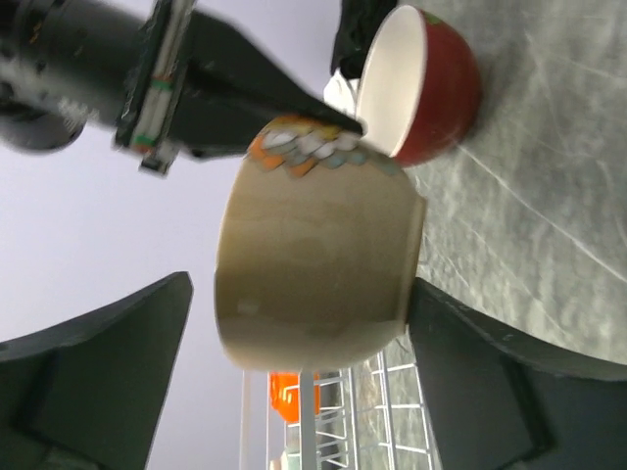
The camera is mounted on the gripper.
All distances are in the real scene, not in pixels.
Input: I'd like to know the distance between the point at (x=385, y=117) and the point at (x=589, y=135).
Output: 0.171 m
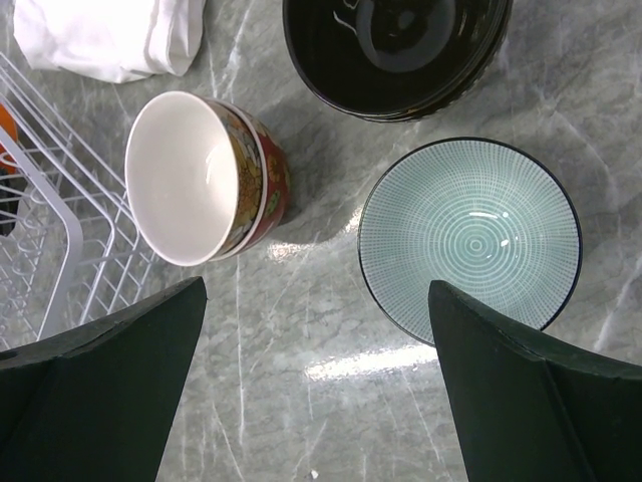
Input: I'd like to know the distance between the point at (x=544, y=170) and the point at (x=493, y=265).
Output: 0.073 m
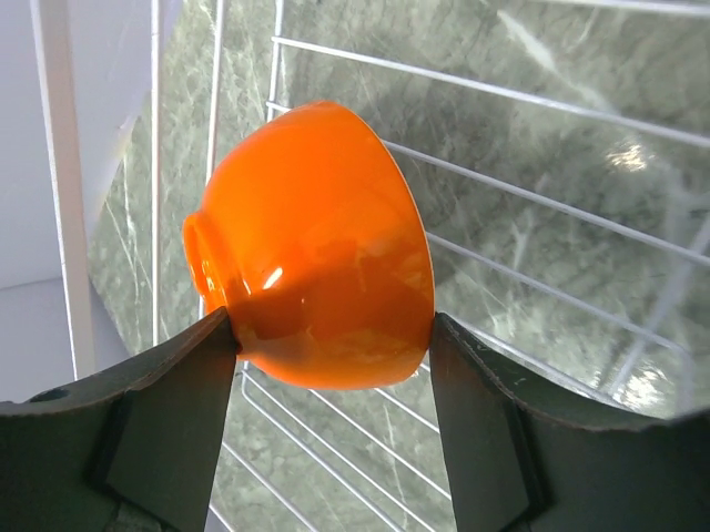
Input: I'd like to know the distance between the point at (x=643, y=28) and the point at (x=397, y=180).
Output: 0.100 m
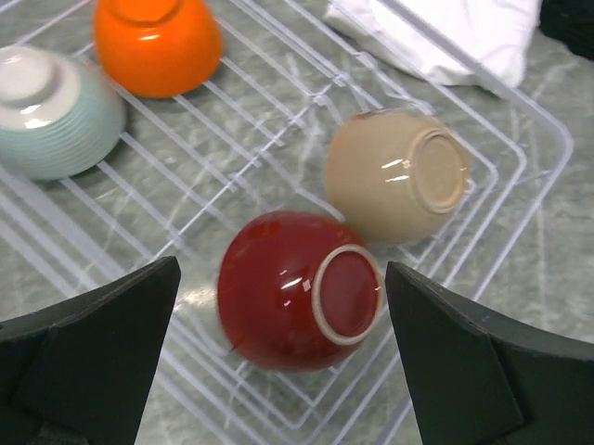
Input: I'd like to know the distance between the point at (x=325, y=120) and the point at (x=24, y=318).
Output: 0.331 m
